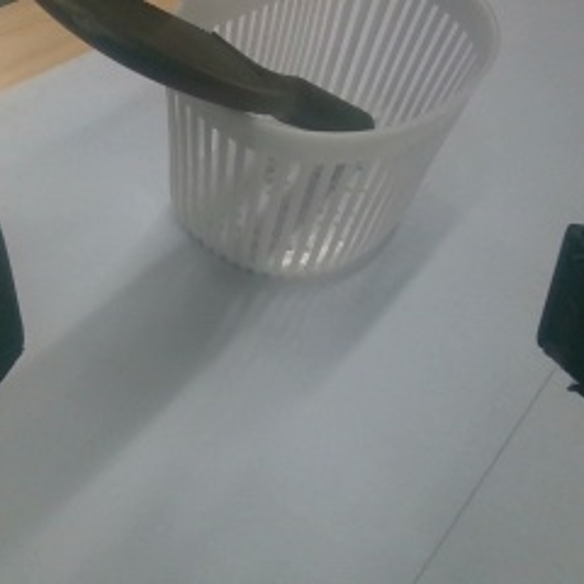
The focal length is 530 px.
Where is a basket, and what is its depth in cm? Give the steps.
Location: (290, 195)
Endpoints: (171, 137), (444, 137)
Apparent size = 444 - 171 = 273 px
Real size ≈ 10.0 cm
Distance from the camera = focal length * real size / apparent size = 530 * 10.0 / 273 = 19.4 cm
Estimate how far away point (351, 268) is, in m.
0.25
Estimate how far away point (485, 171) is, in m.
0.30
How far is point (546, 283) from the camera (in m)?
0.26
